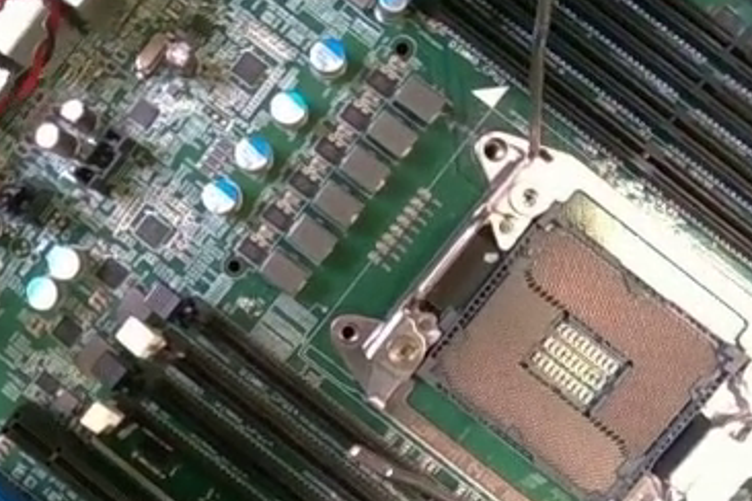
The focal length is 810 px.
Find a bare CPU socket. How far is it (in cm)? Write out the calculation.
Position in the image: (570, 358)
Endpoints: (483, 289), (674, 438)
Size in pixels = √((674 - 483)² + (438 - 289)²) = 242 px
Physical size ≈ 5.8 cm
Distance = focal length × physical size / size in pixels = 810 × 5.8 / 242 = 19.4 cm
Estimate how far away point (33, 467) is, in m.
0.21
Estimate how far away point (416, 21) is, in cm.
19.5
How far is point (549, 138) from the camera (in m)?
0.20
